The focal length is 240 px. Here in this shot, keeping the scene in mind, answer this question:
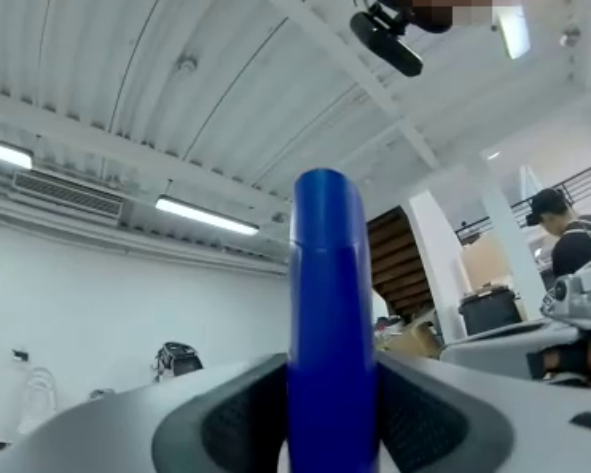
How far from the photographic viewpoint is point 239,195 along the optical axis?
2505mm

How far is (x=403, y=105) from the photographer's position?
1780 mm

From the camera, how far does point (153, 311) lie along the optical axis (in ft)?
9.30

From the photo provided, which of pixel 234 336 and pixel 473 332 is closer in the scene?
pixel 473 332

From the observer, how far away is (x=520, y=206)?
5075 mm

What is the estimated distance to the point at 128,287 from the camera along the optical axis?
272.8 cm

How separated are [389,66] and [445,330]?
244.5 cm

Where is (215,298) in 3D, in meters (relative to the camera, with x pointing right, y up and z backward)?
(-1.194, -0.915, -3.477)

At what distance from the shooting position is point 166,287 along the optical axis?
3.06 m

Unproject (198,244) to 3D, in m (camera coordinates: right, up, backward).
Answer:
(-1.484, -0.119, -3.597)

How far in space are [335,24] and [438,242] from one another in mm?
2778

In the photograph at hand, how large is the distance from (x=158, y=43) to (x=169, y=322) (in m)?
2.97

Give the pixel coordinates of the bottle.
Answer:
[333, 285]

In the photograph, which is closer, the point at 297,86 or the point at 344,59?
the point at 344,59

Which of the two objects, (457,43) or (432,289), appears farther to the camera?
(432,289)

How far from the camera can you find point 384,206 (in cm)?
277.7

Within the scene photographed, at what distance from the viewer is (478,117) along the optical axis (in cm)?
182.4

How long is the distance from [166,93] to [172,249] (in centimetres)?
192.6
